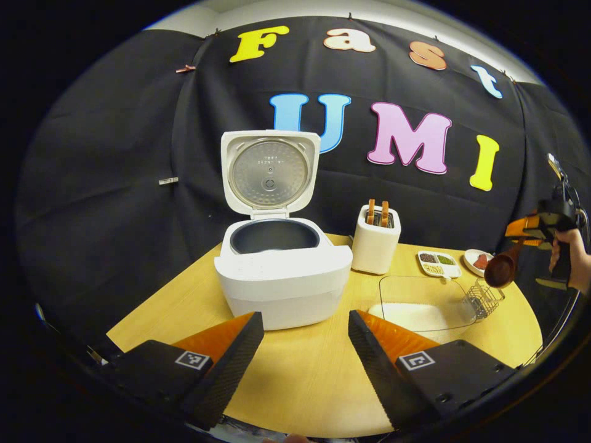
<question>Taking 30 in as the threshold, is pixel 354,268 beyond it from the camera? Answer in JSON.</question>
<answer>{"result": false}</answer>
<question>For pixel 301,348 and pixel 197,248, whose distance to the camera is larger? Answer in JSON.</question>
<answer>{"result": "pixel 197,248"}</answer>
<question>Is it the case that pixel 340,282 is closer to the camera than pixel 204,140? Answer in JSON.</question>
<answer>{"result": true}</answer>
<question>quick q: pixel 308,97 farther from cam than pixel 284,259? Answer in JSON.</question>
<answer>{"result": true}</answer>
